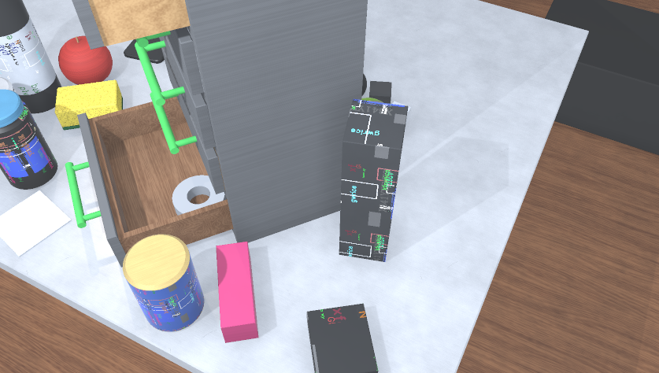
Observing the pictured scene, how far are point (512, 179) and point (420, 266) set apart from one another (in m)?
0.21

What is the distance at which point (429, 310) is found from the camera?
73.9cm

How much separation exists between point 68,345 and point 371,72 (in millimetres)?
1174

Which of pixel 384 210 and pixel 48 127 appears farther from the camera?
pixel 48 127

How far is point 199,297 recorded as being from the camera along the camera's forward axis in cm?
71.4

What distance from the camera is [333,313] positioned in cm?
70.6

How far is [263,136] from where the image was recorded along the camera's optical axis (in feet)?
2.17

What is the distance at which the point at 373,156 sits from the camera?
62.8 cm

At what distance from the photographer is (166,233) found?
75.0cm

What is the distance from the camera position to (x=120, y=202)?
0.81 metres

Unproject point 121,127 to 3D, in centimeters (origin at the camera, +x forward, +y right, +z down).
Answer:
(88.1, -31.2, -8.8)

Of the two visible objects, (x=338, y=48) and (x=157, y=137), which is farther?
(x=157, y=137)

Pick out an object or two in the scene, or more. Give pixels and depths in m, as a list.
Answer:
- tile [30, 223]: 0.818 m
- sponge [87, 101]: 0.919 m
- block [236, 293]: 0.706 m
- box [370, 177]: 0.655 m

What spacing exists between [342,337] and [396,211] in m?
0.22

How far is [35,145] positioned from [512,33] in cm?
83.5

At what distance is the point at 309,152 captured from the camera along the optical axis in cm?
71.5

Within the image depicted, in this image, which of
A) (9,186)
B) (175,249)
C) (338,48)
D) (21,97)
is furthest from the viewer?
(21,97)

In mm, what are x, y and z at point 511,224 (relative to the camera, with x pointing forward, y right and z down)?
(823, 255, 53)
